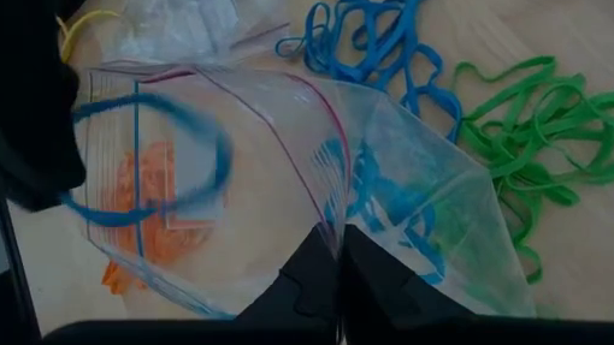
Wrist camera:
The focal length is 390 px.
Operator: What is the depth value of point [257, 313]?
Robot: 6.0 cm.
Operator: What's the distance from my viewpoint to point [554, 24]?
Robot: 25.9 cm.
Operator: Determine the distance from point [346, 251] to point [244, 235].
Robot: 24.3 cm.
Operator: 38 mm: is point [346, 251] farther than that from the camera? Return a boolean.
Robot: True
